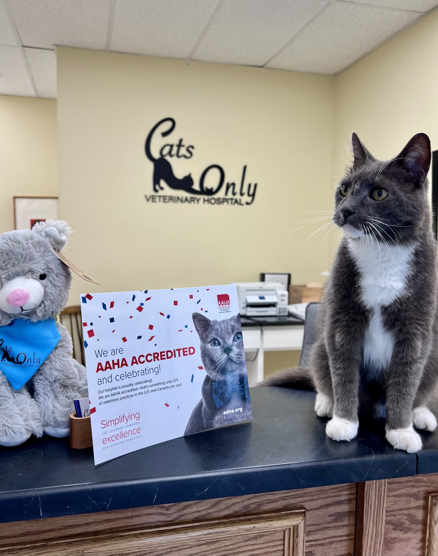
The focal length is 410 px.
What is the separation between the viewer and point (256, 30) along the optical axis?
280cm

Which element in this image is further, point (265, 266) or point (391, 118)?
point (265, 266)

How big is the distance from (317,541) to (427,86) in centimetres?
275

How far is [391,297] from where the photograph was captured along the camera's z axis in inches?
28.2

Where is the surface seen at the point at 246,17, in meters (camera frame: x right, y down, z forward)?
(0.17, -1.64, 2.62)

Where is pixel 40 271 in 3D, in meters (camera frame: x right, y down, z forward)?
(-0.32, -0.01, 0.74)

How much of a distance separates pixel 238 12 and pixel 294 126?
1245 millimetres

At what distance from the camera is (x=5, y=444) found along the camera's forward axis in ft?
2.26

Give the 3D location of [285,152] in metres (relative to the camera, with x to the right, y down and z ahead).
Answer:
(0.58, -1.10, 3.62)

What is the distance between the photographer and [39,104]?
4.21 meters

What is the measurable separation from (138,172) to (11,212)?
5.80 feet

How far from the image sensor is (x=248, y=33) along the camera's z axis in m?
2.83

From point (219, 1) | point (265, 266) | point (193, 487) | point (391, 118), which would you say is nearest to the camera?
point (193, 487)

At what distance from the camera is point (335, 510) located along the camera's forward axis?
0.75 m

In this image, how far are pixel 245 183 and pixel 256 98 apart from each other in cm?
72

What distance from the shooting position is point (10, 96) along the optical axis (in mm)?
4113

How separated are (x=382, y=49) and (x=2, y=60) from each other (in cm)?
291

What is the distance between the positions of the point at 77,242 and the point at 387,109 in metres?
2.50

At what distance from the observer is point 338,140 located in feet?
12.0

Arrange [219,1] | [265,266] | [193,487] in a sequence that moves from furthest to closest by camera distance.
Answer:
[265,266] > [219,1] > [193,487]

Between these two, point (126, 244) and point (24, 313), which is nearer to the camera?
point (24, 313)

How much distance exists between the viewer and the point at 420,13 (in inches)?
101

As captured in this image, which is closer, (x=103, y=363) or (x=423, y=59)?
(x=103, y=363)
